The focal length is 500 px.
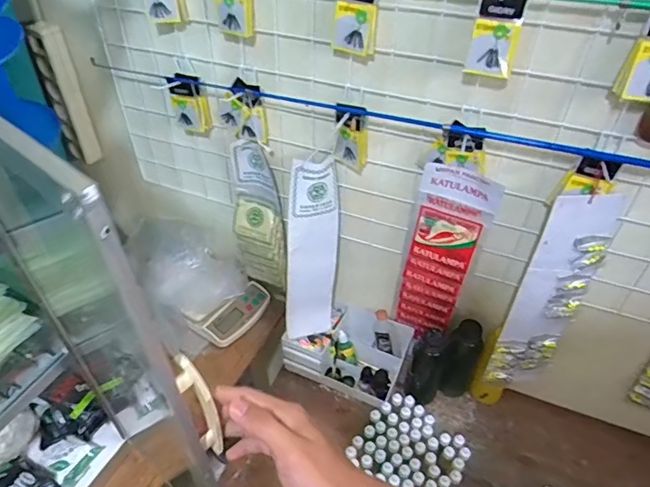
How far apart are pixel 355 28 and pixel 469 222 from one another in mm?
329

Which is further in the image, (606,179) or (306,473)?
(606,179)

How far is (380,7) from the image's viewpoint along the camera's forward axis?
2.132 ft

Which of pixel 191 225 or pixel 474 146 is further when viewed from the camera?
pixel 191 225

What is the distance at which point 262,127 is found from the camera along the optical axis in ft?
2.684

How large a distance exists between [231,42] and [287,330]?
0.519 m

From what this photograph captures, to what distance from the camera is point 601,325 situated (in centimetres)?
80.3

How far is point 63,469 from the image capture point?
736mm

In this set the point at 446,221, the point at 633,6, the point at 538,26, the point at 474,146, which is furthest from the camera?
the point at 446,221

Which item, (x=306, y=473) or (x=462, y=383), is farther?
(x=462, y=383)

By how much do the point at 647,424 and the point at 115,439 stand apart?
908mm

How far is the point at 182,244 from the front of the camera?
105.6cm

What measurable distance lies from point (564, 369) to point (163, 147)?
0.831 meters

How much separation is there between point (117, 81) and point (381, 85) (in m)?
0.488

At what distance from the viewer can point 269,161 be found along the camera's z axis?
34.44 inches

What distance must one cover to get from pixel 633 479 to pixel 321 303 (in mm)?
617

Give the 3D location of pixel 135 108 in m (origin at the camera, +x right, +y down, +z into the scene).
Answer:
(-0.348, -0.249, 0.915)

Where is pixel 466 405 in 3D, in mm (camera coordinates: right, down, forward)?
(271, 312, 969)

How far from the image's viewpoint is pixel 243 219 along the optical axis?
0.941m

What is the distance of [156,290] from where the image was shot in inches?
38.98

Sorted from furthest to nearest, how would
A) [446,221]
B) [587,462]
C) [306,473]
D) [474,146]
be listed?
1. [587,462]
2. [446,221]
3. [474,146]
4. [306,473]

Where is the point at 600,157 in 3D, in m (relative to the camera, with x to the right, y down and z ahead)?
(0.332, -0.103, 0.620)

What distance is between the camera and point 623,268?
2.408 ft
